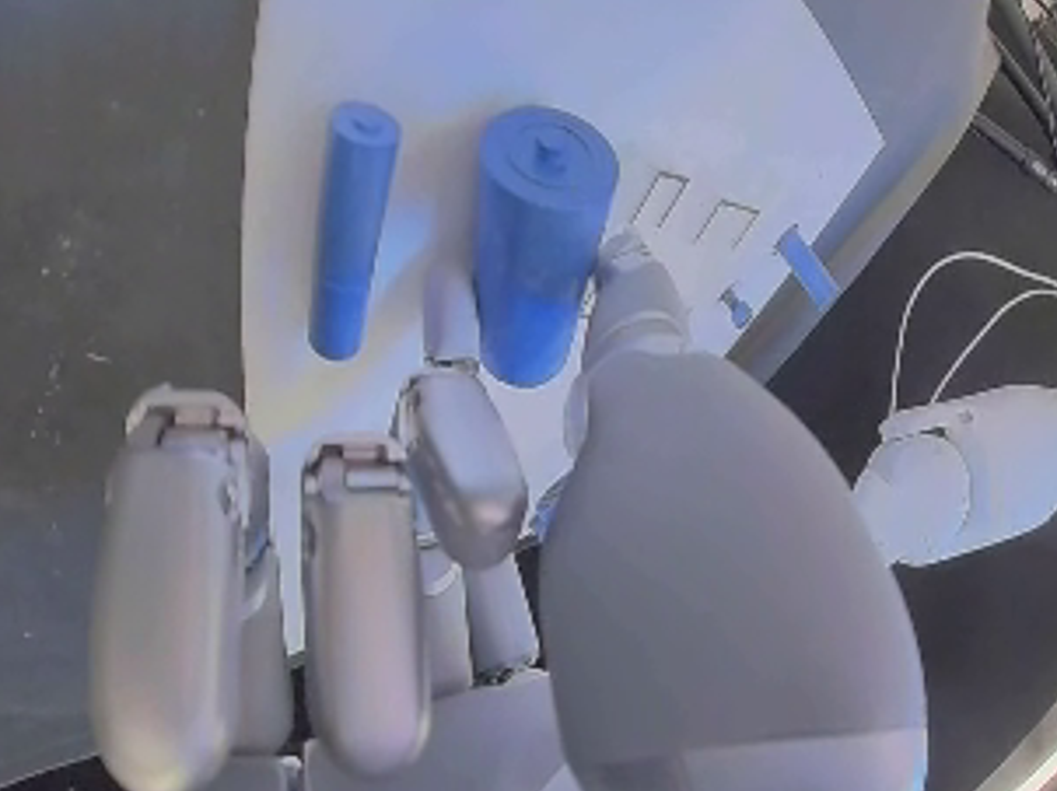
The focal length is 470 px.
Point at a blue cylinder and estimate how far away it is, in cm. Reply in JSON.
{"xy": [362, 148], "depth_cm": 7.7}
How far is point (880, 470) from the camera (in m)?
0.322
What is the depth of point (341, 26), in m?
0.073
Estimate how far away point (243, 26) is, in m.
0.065
